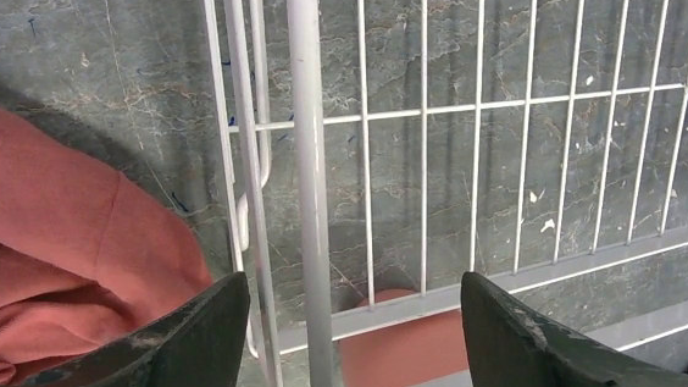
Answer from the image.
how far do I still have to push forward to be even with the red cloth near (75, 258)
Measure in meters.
0.013 m.

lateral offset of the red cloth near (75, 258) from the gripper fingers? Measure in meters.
0.096 m to the left.

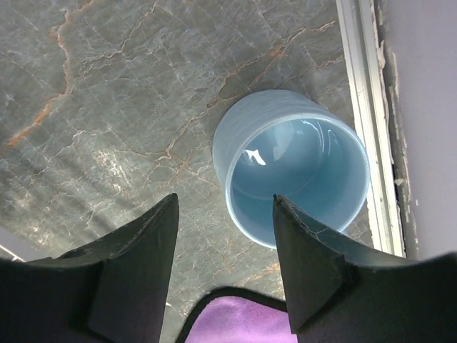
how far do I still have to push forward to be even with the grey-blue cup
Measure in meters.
0.093 m.

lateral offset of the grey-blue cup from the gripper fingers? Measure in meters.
0.048 m to the right.

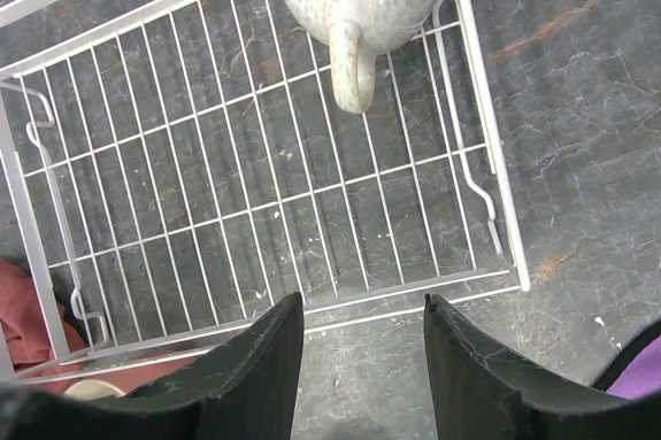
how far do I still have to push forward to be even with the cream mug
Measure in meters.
0.170 m.

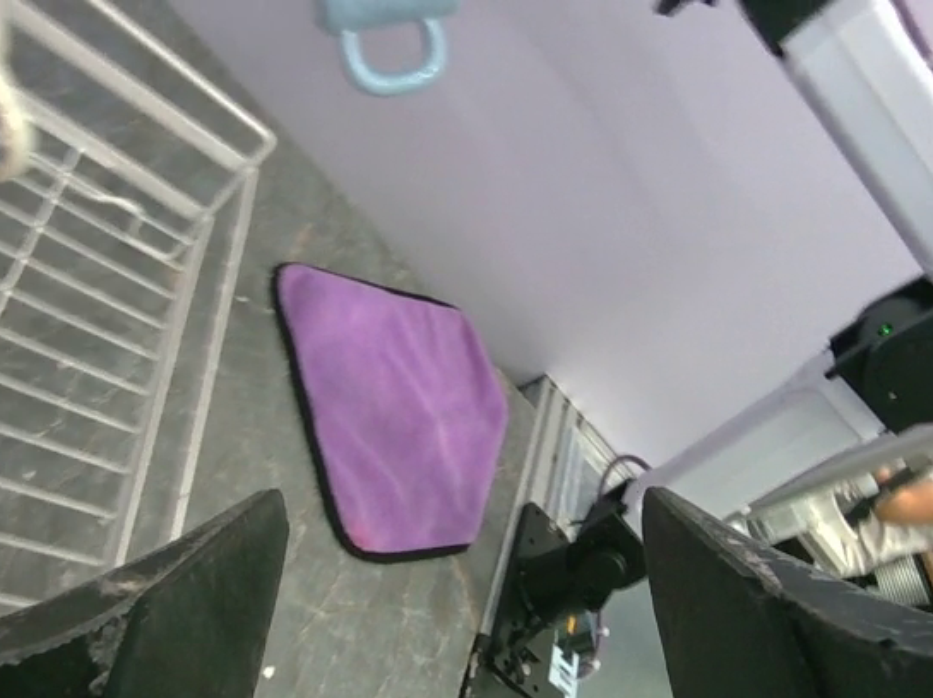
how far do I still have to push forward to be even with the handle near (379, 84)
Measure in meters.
0.356 m.

